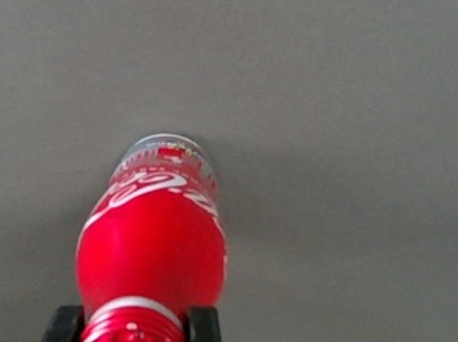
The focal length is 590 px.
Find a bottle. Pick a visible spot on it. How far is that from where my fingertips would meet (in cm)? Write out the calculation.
Where the fingertips would meet: at (128, 340), depth ≈ 15.5 cm
Bottle: at (152, 247), depth ≈ 16.7 cm
Ahead = object depth - fingertip depth = 16.7 - 15.5 = 1.2 cm
Right of the fingertips ≈ 0.6 cm
Down from the fingertips ≈ -2.2 cm
Distance = sqrt(ahead^2 + right^2 + down^2) = sqrt(1.2^2 + 0.6^2 + (-2.2)^2) = 2.6 cm
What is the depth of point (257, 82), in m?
0.284
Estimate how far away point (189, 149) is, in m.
0.276
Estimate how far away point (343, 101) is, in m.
0.286
